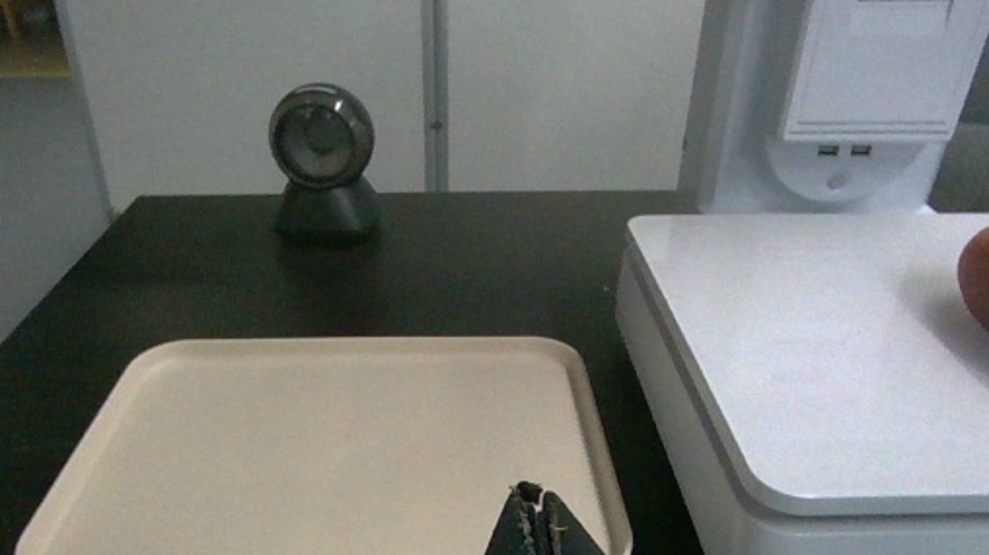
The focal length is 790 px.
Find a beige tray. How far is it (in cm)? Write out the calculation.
Location: (244, 466)
Edges: (64, 469), (611, 462)
Apparent span = √((611 − 64)² + (469 − 462)²) = 547 px
True span ≈ 30.7 cm
Distance = focal length × true span ÷ apparent span = 790 × 30.7 ÷ 547 = 44.3 cm
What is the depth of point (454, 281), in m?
0.648
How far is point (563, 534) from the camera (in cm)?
8.8
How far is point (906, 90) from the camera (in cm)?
53.0
